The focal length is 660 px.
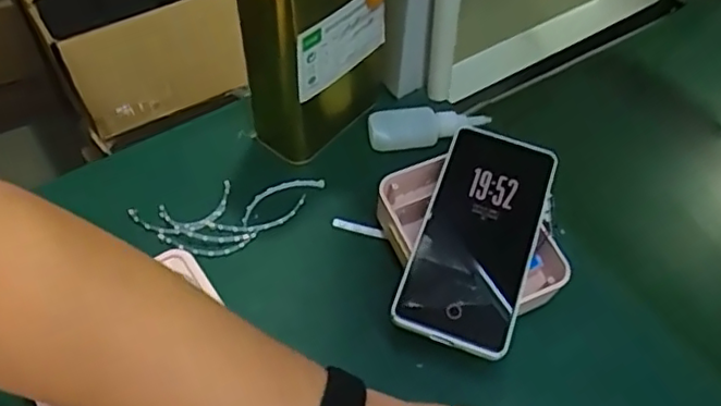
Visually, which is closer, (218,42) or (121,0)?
(218,42)

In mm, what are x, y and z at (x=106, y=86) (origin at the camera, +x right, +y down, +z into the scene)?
(-454, -208, 1179)

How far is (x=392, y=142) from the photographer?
567 millimetres

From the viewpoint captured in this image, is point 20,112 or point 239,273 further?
point 20,112

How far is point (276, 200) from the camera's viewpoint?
0.541 m

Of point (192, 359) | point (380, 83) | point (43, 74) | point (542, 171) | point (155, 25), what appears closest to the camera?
point (192, 359)

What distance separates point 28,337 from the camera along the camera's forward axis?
28.7 centimetres

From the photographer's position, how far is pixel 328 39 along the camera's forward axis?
478 mm

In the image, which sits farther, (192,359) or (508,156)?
(508,156)

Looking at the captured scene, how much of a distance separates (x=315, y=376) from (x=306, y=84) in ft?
0.809

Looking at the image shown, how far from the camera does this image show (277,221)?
524mm

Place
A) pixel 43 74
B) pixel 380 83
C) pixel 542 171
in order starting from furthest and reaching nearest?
pixel 43 74 > pixel 380 83 > pixel 542 171

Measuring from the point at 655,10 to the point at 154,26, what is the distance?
81.0cm

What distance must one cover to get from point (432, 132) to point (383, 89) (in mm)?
64

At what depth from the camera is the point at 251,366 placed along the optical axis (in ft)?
0.994

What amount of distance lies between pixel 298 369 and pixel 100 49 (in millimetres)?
991

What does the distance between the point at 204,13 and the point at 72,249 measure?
37.27 inches

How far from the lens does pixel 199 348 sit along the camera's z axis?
0.974 ft

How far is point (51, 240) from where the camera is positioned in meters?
0.308

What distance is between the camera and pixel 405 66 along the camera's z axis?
1.901 ft

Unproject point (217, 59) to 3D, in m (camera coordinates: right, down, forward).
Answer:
(-0.261, -0.262, 1.206)

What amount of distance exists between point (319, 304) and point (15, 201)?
0.258 metres

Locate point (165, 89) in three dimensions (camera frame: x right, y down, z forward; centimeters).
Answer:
(-35.8, -20.7, 121.1)
